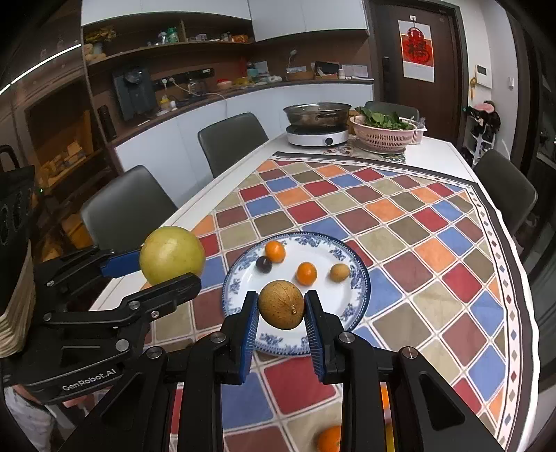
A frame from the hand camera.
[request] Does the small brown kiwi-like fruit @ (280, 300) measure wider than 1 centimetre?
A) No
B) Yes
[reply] B
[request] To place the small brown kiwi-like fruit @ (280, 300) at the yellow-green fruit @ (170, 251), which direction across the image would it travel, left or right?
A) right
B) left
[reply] B
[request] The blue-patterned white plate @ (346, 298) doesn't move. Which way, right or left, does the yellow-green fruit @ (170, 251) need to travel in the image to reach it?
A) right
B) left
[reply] A
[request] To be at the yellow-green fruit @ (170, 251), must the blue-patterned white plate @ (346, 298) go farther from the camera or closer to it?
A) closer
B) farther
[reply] A
